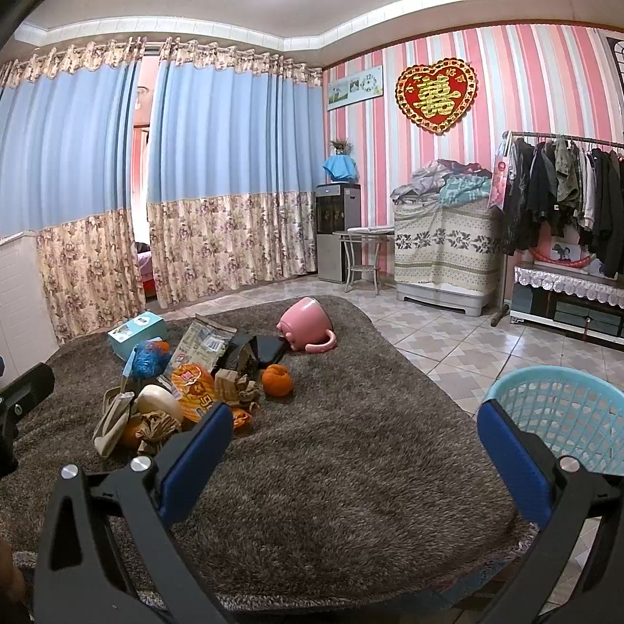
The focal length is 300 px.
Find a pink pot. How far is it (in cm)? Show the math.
Position in the image: (306, 326)
Endpoints: (289, 343), (327, 315)
Size in the image = √((327 − 289)² + (343 − 315)²) = 47 px
Actual size ≈ 7.7 cm
Distance = focal length × actual size / size in the image = 300 × 7.7 / 47 = 49.1 cm
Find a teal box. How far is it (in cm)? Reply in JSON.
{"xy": [149, 326], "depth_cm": 46.1}
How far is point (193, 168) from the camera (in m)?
2.080
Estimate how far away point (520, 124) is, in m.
1.710
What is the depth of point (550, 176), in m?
1.384
